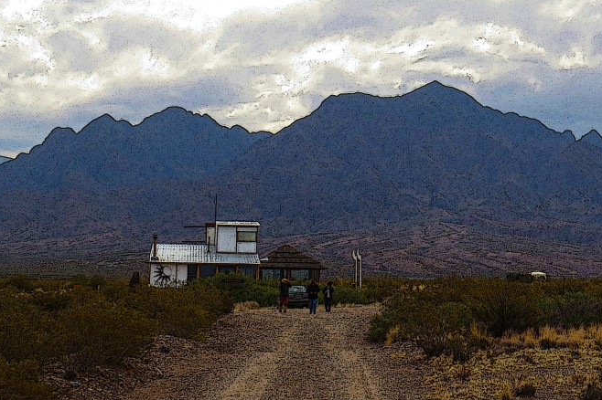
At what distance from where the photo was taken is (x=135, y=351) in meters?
17.5

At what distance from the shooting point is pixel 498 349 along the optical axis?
2085cm

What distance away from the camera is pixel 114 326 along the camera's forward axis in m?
16.7

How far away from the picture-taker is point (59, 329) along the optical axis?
52.0 ft

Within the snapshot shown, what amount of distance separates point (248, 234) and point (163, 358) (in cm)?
4307

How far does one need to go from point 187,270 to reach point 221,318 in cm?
2737

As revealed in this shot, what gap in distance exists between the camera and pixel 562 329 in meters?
24.4

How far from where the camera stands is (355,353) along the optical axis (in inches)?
874

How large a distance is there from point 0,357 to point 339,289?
40703 mm

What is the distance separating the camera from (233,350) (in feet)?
77.4

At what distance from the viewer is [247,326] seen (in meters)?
30.8

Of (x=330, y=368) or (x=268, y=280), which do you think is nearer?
(x=330, y=368)

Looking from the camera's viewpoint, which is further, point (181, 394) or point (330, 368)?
point (330, 368)

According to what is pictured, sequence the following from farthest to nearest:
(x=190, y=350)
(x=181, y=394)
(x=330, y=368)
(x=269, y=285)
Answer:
(x=269, y=285) → (x=190, y=350) → (x=330, y=368) → (x=181, y=394)

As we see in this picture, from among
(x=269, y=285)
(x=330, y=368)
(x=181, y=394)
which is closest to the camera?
(x=181, y=394)

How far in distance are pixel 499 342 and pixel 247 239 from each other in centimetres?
4255

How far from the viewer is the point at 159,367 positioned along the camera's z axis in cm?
1928

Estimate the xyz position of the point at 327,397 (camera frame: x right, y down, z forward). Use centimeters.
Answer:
(56, 379, 1516)

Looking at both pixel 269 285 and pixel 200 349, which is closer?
pixel 200 349

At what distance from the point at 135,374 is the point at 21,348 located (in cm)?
436

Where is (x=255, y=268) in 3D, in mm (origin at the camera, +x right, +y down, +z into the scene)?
(-3372, 5322, 61234)

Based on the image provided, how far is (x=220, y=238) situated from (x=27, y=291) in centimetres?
2931

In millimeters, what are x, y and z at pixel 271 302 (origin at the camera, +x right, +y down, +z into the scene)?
(-1672, 6154, 47455)
